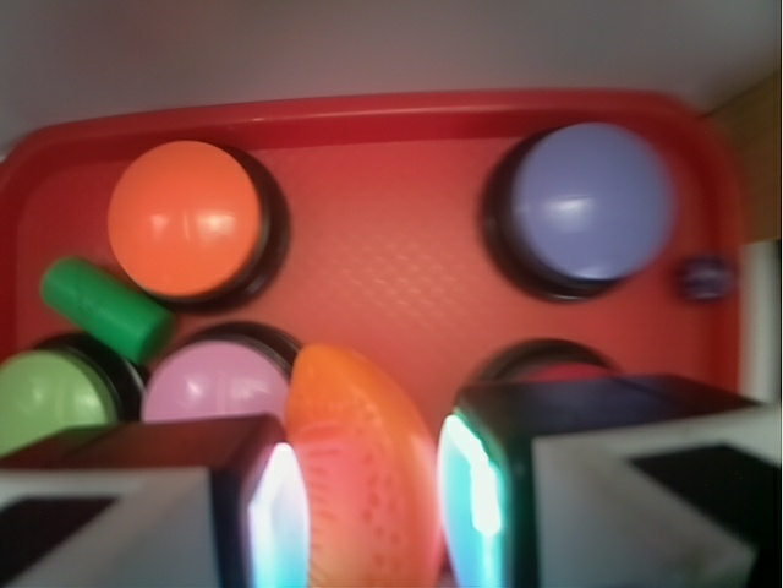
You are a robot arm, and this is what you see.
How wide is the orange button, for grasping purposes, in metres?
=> 0.069 m
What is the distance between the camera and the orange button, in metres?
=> 0.172 m
